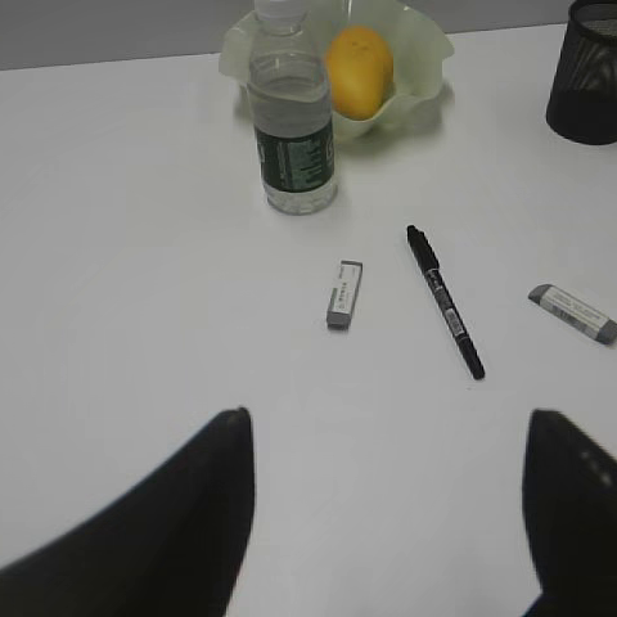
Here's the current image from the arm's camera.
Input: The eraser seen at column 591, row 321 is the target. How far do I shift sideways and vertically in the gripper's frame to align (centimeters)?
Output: Right 14.3 centimeters; down 10.4 centimeters
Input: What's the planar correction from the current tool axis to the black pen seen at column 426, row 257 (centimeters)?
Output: Right 3.4 centimeters; down 7.5 centimeters
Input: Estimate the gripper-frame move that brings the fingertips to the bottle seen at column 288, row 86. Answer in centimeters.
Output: Left 6.2 centimeters; up 4.4 centimeters; forward 35.1 centimeters
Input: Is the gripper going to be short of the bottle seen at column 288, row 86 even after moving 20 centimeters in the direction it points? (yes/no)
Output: Yes
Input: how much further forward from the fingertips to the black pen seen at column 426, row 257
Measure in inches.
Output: 13.4 inches
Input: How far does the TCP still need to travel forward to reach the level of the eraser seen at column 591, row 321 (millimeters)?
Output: 289 millimeters
